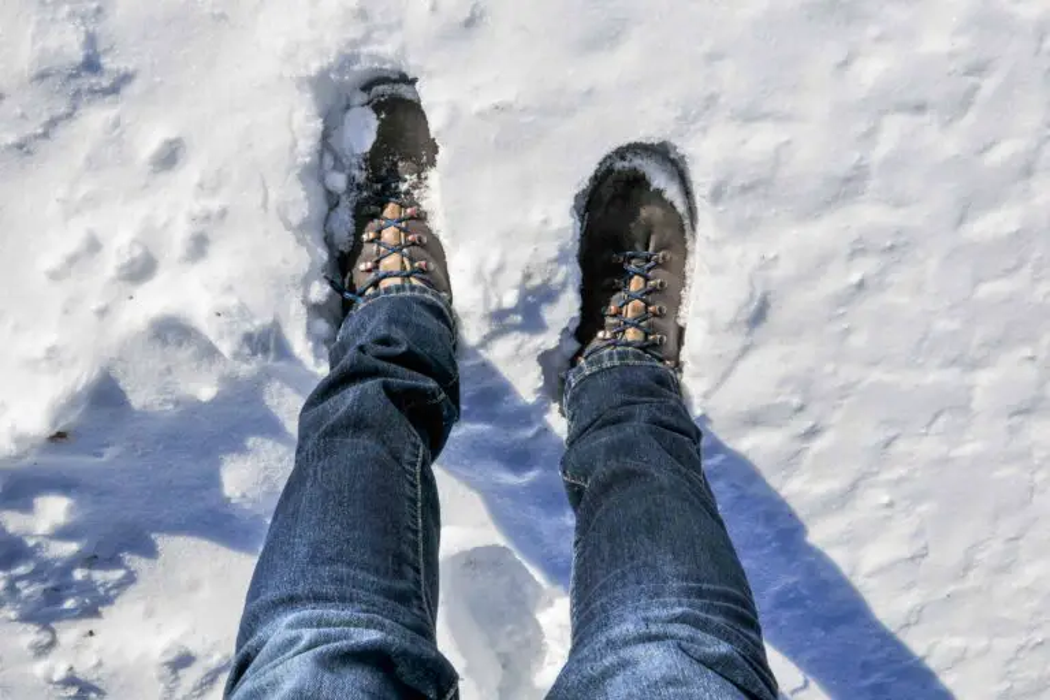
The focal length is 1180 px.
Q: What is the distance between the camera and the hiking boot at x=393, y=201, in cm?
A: The hiking boot at x=393, y=201 sits about 114.2 cm away.
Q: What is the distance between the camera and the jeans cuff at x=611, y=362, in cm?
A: Close to 111.6 cm.
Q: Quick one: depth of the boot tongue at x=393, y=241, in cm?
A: Looks like 112.9 cm.
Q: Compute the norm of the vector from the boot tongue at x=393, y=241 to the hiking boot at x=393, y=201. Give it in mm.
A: roughly 42 mm
